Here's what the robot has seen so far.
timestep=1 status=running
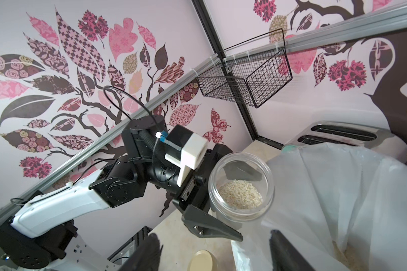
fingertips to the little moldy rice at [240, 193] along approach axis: 12.5 cm
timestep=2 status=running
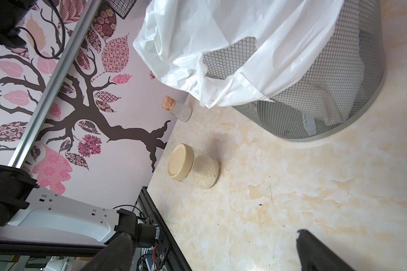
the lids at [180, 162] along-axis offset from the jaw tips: 26.9 cm
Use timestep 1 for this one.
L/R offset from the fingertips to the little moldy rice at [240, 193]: Right 3.5 cm
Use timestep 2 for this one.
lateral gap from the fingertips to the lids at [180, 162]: Left 8.1 cm
